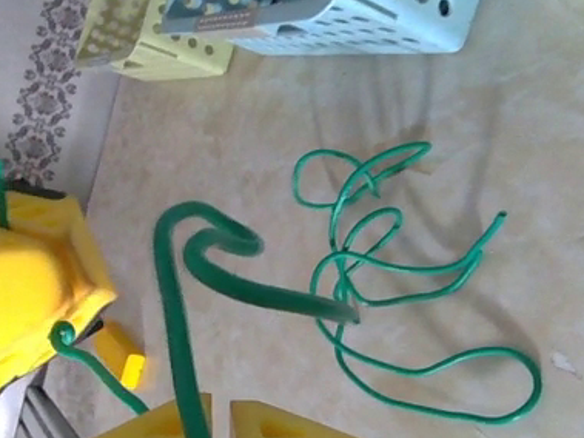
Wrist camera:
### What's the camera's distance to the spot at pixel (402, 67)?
Somewhere near 33.0 centimetres.

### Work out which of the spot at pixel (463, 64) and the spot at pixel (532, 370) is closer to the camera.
The spot at pixel (532, 370), it seems.

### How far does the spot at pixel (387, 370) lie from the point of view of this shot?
Its depth is about 29.3 centimetres.

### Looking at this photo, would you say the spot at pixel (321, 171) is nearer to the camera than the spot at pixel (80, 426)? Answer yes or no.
Yes

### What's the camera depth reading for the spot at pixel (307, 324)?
The spot at pixel (307, 324) sits about 34.6 centimetres away.

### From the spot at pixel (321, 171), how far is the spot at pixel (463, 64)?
They're about 10.5 centimetres apart.

